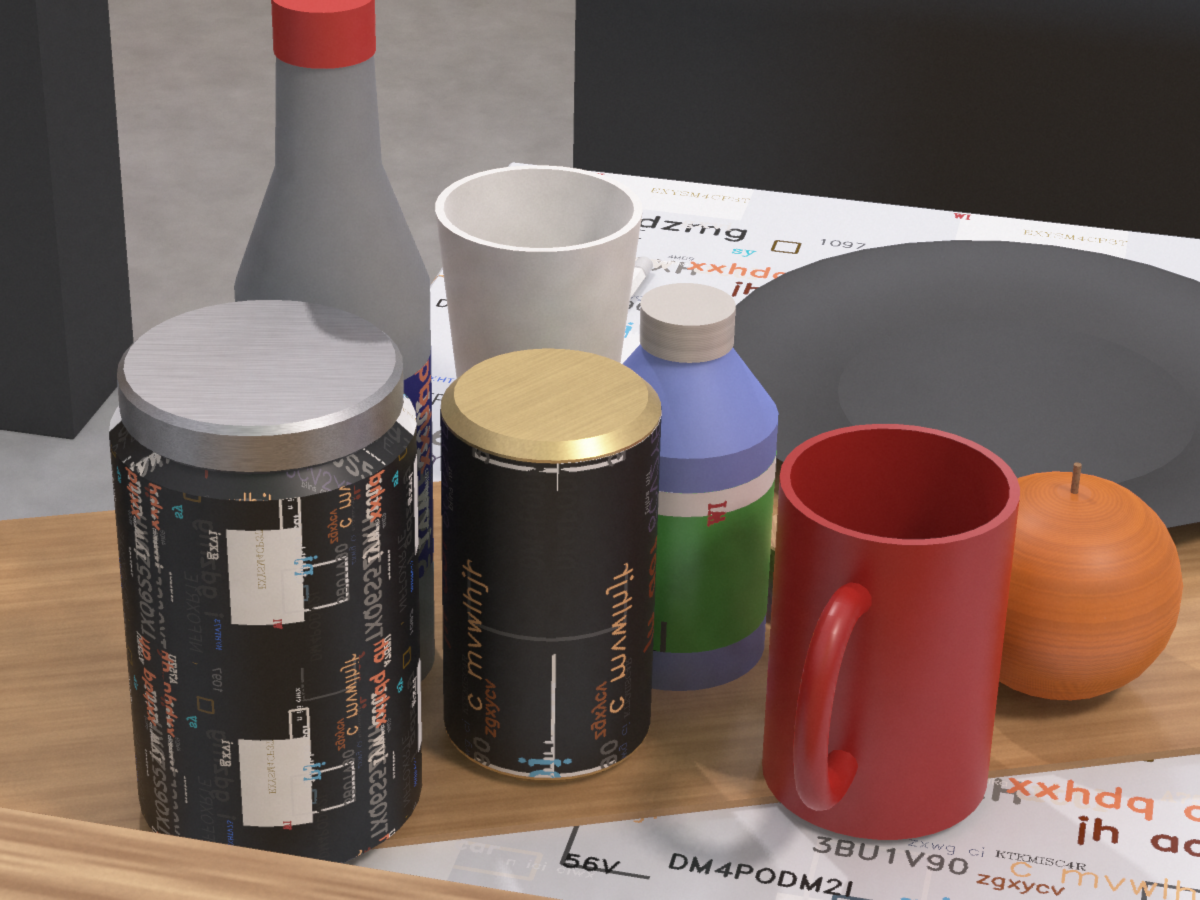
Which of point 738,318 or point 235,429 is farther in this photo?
point 738,318

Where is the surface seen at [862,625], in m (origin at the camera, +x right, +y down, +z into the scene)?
(0.076, 0.051, 0.772)

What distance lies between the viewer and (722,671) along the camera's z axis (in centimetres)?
87.6

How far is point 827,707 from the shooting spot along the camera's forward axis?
2.459ft

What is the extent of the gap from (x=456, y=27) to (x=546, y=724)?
8.694ft

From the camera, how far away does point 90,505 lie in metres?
2.35

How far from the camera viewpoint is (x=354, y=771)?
77.2 cm

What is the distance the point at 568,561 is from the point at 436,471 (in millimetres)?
224

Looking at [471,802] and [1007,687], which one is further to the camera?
[1007,687]

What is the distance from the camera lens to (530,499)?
30.51 inches

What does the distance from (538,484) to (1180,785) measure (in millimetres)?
232

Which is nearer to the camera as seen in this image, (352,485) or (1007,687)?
(352,485)

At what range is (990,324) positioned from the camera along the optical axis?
1101 mm

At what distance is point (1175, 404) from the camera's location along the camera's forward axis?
1044mm

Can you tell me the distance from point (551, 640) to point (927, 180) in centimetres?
66.1

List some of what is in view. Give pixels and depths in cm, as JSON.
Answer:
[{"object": "jar", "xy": [270, 577], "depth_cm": 72.9}, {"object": "mug", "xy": [887, 628], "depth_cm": 77.1}]

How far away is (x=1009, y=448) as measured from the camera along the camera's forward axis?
1.01 metres

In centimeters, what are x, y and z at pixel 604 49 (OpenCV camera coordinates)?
(0.2, -21.1, 140.6)
